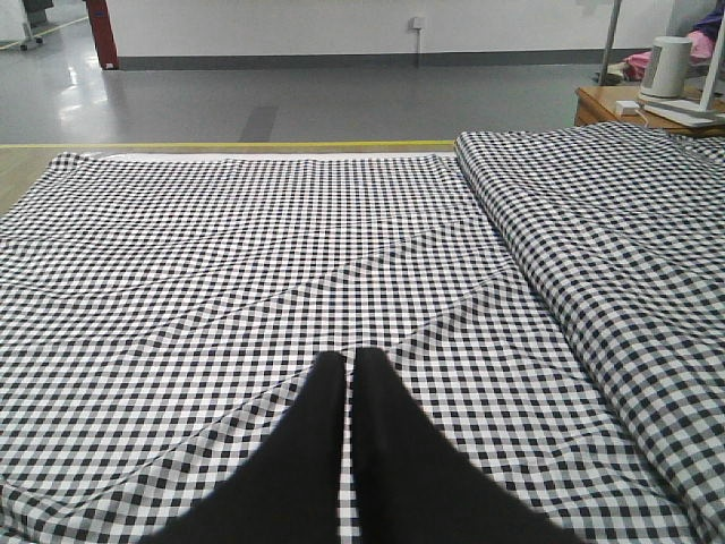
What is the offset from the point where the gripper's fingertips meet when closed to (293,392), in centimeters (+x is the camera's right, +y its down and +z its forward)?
(-7.2, 15.3, 59.6)

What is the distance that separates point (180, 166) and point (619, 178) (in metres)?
1.020

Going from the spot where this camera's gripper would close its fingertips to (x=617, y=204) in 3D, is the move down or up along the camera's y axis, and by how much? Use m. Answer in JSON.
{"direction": "up", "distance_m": 0.112}

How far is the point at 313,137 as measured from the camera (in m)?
3.287

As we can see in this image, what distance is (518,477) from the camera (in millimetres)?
608

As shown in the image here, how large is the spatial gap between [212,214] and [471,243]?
54.4 centimetres

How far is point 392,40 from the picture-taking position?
4750 millimetres

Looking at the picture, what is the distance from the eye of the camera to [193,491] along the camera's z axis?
0.598 m

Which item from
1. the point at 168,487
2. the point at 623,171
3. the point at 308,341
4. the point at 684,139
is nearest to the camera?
the point at 168,487

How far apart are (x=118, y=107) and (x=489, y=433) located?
3960mm

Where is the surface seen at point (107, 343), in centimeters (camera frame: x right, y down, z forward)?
(-35.2, 13.6, 81.5)

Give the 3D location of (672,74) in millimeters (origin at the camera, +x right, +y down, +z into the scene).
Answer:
(1031, -564, 1807)

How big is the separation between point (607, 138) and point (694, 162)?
7.85 inches

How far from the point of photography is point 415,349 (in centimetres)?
78.8

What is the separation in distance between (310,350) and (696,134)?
1403 millimetres

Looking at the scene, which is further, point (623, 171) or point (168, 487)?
point (623, 171)

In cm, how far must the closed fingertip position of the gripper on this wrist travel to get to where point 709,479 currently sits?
56.0

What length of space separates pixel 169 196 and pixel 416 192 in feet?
1.839

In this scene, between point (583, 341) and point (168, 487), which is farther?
point (583, 341)

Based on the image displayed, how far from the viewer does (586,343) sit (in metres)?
0.738

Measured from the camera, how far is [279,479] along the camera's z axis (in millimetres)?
71

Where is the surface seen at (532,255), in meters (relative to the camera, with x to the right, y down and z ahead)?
(0.299, 0.009, 0.918)

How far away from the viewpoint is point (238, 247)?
1062 millimetres

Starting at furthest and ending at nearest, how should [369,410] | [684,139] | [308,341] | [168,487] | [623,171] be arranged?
[684,139] → [623,171] → [308,341] → [168,487] → [369,410]

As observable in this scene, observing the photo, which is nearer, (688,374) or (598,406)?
(688,374)

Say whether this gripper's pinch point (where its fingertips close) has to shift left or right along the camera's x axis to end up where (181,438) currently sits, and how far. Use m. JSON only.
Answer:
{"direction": "left", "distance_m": 0.197}

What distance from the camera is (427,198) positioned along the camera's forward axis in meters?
1.236
